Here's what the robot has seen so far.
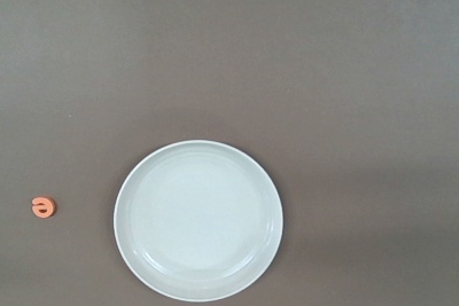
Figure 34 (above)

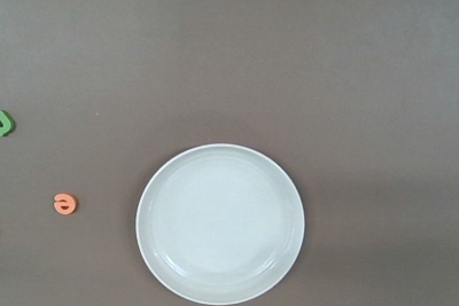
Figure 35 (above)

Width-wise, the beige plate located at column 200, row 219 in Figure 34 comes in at 20 cm.
